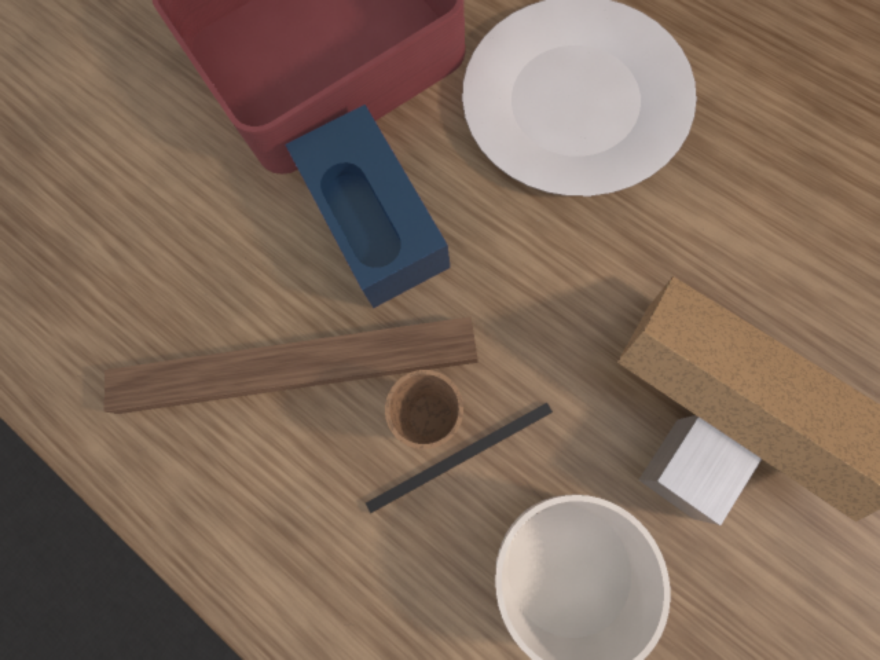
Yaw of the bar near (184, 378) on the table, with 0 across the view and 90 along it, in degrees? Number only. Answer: 8
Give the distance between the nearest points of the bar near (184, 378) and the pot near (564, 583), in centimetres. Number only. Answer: 10.6
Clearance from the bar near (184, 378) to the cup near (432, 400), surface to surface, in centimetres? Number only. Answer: 1.5
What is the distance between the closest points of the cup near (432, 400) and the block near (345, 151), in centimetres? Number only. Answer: 7.1
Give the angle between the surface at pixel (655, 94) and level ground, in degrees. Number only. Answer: 22
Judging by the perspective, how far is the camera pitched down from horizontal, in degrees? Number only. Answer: 75
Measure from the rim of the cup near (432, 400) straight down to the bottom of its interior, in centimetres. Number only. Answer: 5.1
